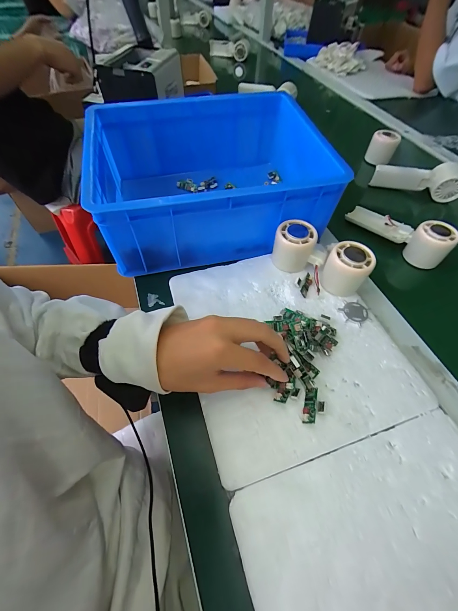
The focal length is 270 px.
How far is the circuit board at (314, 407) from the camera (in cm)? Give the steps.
Opposite edges: (315, 387), (310, 423)
True span: about 3.9 cm
Span in the image = sqrt((315 - 310)^2 + (423 - 387)^2) = 36 px
Depth = focal length * true span / span in the image = 270 * 3.9 / 36 = 29.2 cm
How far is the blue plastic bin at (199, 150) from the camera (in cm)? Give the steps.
Opposite edges: (81, 195), (353, 172)
True span: about 44.6 cm
Span in the image = sqrt((353 - 81)^2 + (195 - 172)^2) = 273 px
Depth = focal length * true span / span in the image = 270 * 44.6 / 273 = 44.1 cm
